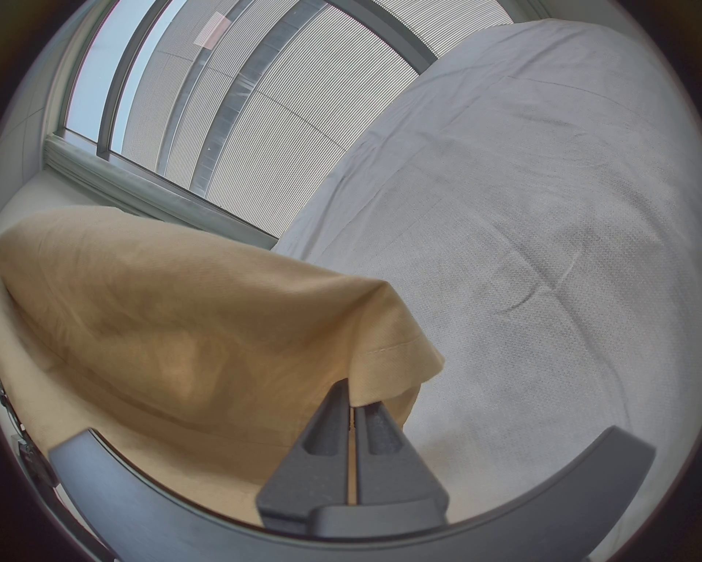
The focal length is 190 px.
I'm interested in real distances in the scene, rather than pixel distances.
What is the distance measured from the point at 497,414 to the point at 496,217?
15.9 cm

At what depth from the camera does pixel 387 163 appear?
369mm

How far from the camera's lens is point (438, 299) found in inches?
6.42

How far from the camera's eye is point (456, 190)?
0.191m

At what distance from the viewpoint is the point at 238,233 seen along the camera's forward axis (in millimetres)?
1073

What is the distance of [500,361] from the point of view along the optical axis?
4.05 inches

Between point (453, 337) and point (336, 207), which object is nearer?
point (453, 337)

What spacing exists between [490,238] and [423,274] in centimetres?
7.5

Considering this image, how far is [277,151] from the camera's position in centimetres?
86.1

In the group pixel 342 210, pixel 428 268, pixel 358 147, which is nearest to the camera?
pixel 428 268

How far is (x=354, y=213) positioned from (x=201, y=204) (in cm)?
113.2

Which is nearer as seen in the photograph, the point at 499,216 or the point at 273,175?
the point at 499,216

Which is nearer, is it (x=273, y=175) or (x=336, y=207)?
(x=336, y=207)

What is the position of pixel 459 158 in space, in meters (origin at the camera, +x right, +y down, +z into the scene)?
(0.146, -0.164, 0.203)

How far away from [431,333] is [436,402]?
2.29 inches

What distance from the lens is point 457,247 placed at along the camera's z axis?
0.166 m

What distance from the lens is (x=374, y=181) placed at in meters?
0.378

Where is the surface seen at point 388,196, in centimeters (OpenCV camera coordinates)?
(6.5, -14.6, 30.8)

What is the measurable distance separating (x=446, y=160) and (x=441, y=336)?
23.7 cm

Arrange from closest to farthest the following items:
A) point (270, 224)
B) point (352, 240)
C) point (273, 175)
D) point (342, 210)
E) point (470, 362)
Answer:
point (470, 362) < point (352, 240) < point (342, 210) < point (273, 175) < point (270, 224)

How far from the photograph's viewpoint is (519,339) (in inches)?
3.86

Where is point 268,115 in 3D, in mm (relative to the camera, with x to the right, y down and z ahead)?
(-400, -809, 691)

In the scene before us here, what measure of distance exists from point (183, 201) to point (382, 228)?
49.69 inches
